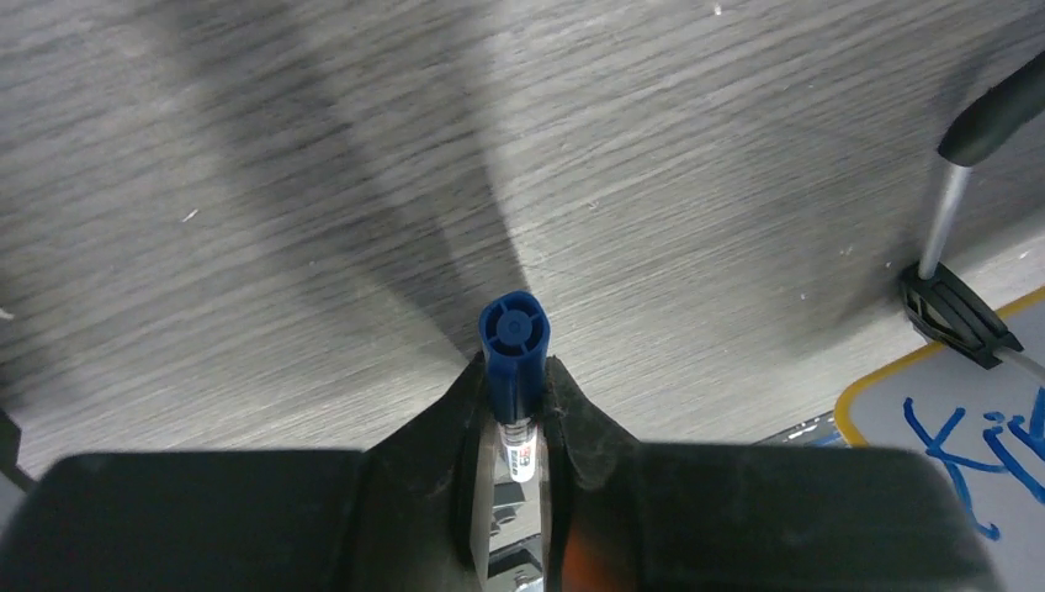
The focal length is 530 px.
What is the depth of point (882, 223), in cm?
16.5
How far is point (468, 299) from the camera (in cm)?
12.6
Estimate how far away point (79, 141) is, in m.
0.071
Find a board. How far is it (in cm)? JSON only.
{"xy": [959, 412], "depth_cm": 18.5}
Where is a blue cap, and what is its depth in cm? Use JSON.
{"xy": [513, 320], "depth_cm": 10.3}
